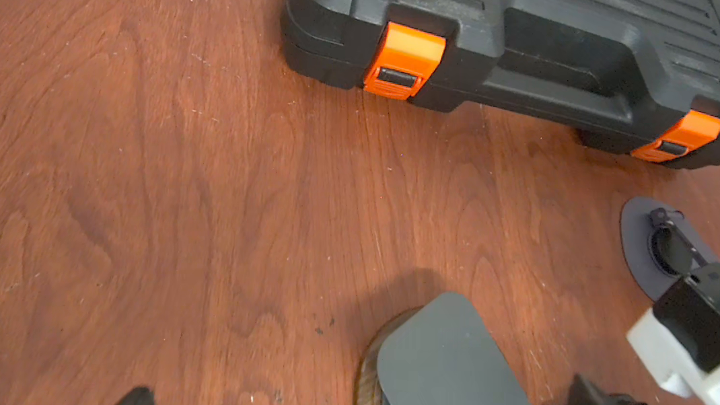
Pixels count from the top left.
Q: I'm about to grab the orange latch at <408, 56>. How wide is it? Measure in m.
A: 0.036
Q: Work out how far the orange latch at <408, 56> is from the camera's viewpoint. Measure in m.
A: 0.269
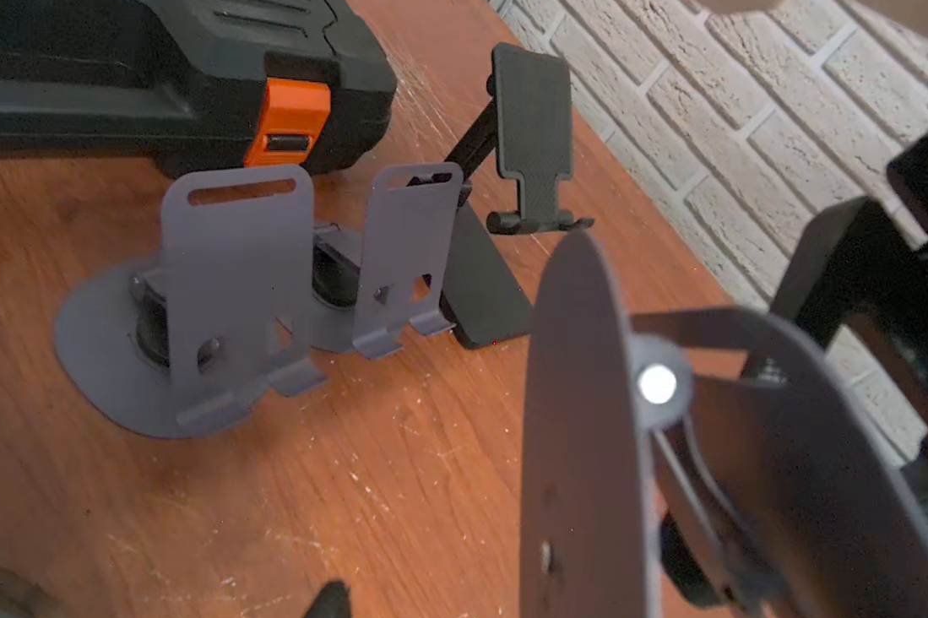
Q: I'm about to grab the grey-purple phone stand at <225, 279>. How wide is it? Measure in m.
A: 0.101
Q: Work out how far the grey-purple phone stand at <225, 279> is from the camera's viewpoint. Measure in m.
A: 0.198
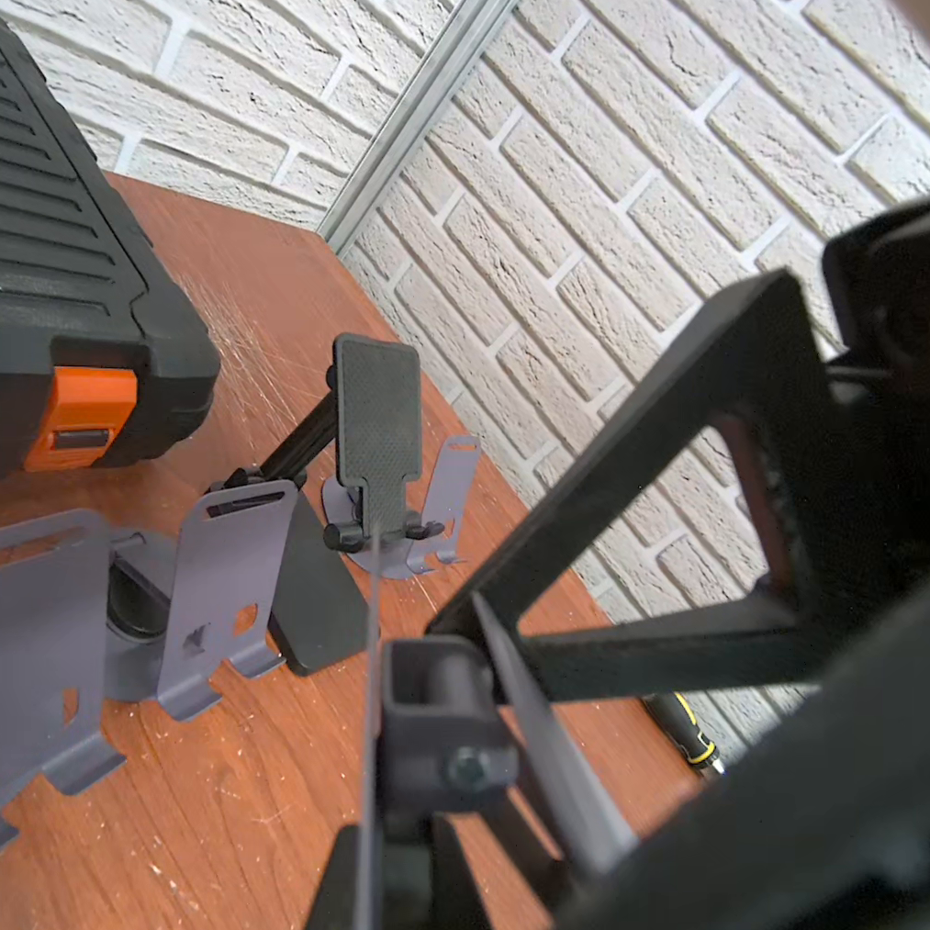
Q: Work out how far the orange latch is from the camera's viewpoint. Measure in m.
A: 0.256
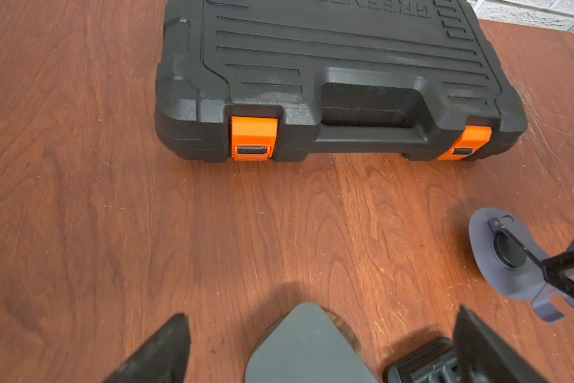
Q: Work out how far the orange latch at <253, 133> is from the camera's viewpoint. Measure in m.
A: 0.240
